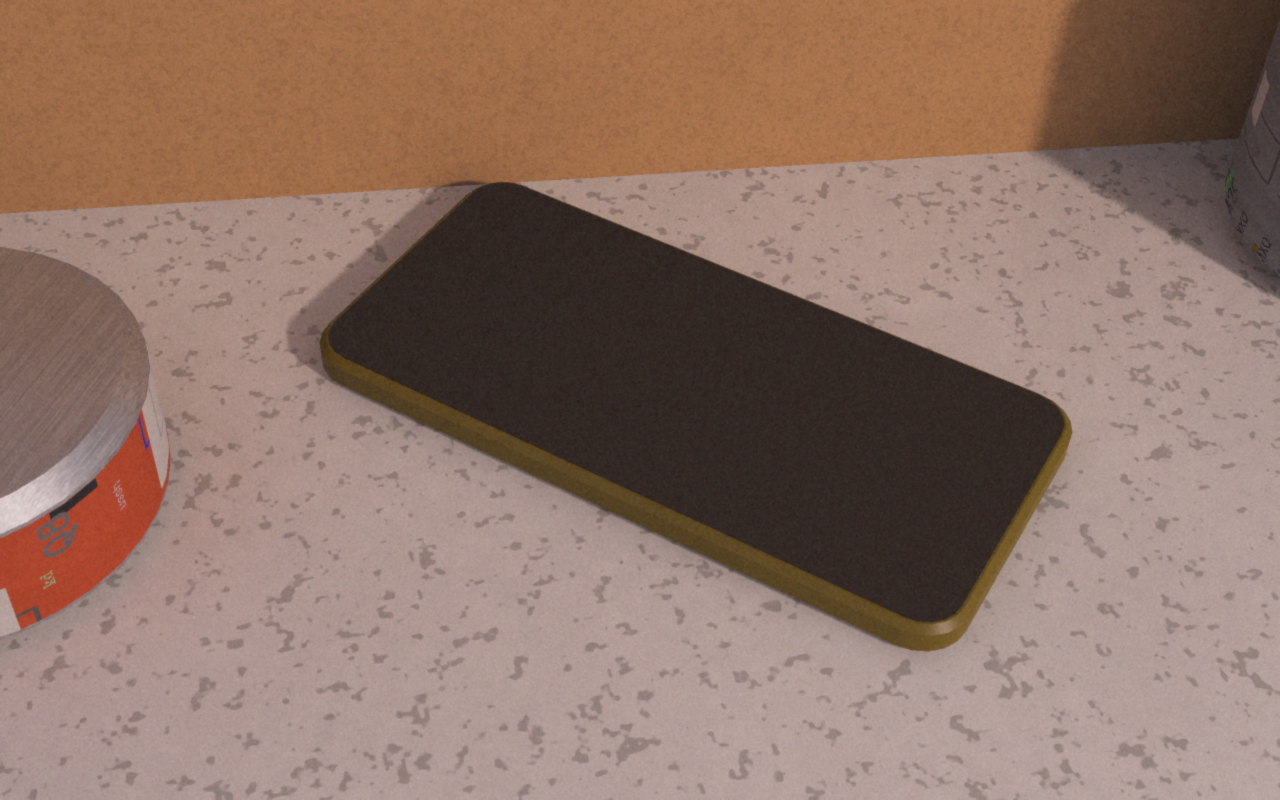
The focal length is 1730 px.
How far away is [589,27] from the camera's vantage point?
0.400 metres

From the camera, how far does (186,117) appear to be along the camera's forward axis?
40.3cm

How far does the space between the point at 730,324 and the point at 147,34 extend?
0.145 meters

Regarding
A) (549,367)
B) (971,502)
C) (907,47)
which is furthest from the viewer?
(907,47)

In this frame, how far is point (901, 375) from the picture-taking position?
14.71 inches

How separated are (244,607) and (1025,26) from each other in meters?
0.228

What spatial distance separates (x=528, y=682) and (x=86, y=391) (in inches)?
3.91

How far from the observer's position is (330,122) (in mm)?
409

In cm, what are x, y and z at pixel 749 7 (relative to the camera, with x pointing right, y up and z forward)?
(2.5, 9.1, 40.2)

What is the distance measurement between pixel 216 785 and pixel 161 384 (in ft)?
0.341

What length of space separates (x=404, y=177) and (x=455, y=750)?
0.535 feet

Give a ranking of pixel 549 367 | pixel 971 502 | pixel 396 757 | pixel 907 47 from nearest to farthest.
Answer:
1. pixel 396 757
2. pixel 971 502
3. pixel 549 367
4. pixel 907 47

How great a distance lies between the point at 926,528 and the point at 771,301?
0.234ft

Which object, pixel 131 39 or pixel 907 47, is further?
pixel 907 47

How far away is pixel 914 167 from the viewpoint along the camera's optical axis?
0.439 metres

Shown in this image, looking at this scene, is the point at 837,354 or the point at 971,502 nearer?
the point at 971,502

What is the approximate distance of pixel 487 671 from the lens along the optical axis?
326 millimetres

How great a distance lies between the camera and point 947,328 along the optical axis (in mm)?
397

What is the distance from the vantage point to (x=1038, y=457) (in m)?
0.358

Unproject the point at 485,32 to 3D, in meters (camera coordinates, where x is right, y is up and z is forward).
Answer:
(-0.035, 0.084, 0.397)

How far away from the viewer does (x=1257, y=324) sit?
0.401 metres

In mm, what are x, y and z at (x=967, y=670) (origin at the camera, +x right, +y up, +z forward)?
(62, -51, 330)

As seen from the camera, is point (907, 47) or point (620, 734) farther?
point (907, 47)
